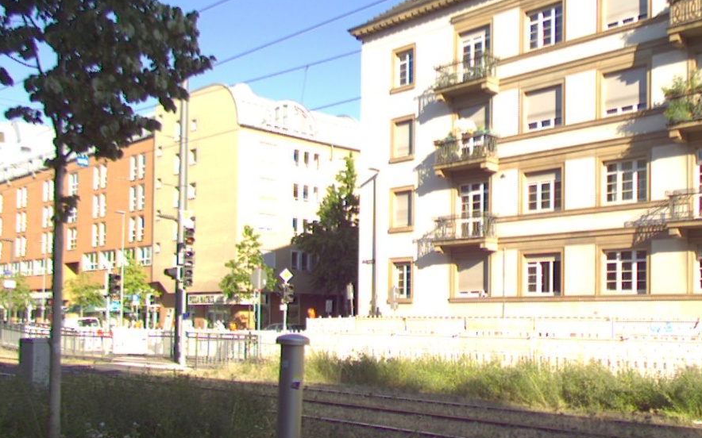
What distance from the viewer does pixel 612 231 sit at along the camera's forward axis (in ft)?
90.2

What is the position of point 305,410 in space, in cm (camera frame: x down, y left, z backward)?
(325, 78, -1379)

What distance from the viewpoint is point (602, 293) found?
27757 mm

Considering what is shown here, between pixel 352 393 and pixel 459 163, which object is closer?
pixel 352 393

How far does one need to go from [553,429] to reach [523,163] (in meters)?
20.9

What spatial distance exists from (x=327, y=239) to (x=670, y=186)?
3853 cm

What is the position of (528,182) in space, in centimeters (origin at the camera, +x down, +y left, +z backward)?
(-144, -702, -3093)

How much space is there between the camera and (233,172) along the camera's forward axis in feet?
205

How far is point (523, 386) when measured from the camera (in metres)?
13.6

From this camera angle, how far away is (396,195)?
36.6 metres

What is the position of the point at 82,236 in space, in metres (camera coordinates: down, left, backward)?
(1.82, 26.49, -83.81)

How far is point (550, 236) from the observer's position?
2959 centimetres

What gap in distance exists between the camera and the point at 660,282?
25.9 m

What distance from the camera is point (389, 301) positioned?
1343 inches

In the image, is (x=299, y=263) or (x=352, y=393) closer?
(x=352, y=393)

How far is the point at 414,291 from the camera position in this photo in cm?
3498

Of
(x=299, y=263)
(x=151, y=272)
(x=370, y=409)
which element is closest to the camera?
(x=370, y=409)

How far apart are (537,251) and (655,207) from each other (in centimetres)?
523

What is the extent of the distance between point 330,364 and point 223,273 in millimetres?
43524

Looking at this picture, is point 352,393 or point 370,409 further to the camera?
point 352,393

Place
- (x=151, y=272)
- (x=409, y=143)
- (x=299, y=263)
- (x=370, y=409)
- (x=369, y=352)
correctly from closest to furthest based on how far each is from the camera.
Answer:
1. (x=370, y=409)
2. (x=369, y=352)
3. (x=409, y=143)
4. (x=299, y=263)
5. (x=151, y=272)

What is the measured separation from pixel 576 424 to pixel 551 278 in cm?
1879

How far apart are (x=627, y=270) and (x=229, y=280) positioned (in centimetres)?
2891
